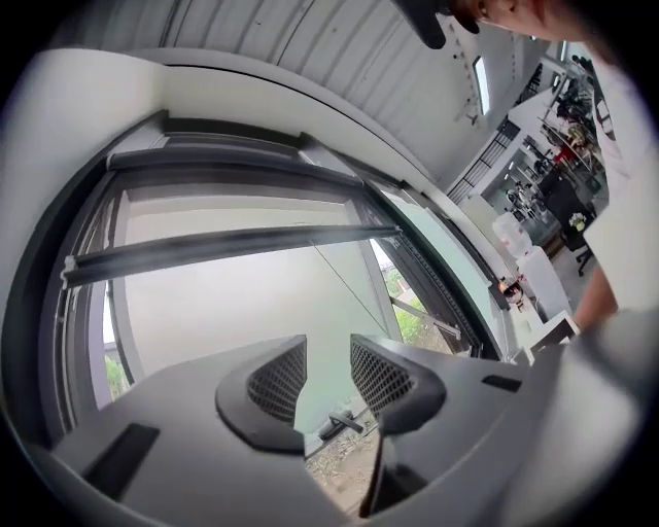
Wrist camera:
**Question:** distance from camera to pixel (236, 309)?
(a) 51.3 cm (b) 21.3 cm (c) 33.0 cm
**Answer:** c

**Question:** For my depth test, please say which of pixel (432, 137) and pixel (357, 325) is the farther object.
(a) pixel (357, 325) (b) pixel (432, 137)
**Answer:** b

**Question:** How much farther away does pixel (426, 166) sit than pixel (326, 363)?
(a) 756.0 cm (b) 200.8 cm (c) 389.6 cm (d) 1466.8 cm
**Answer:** b

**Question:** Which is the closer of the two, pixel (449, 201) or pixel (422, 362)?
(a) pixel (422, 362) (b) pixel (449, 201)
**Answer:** a

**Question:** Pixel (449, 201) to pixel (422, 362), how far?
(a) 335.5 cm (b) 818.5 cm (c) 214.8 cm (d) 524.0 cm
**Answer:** a

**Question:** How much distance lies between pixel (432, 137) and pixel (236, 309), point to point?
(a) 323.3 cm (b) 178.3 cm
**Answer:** a

